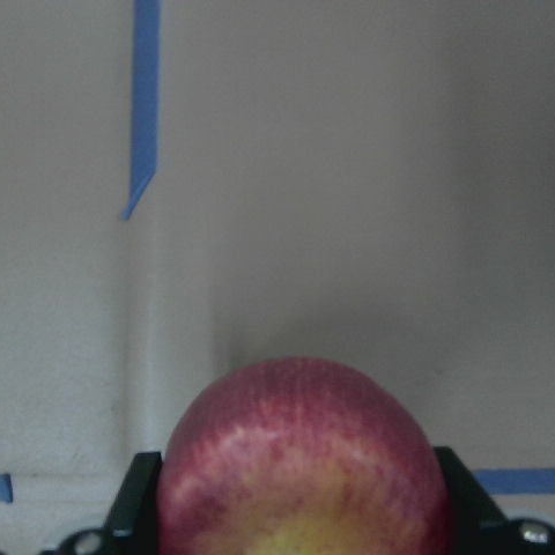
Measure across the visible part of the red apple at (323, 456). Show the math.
Real size ≈ 6.9 cm
Opposite edges: (165, 456), (434, 456)
Size in the image = 434 - 165 = 269 px
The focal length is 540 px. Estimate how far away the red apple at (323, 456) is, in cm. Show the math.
Depth = focal length · real size / size in the image = 540 · 6.9 / 269 = 13.9 cm
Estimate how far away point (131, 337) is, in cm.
20.3
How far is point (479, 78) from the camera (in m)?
0.20
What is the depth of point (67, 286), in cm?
20.2
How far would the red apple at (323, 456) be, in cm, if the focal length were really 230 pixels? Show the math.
Depth = focal length · real size / size in the image = 230 · 6.9 / 269 = 5.9 cm
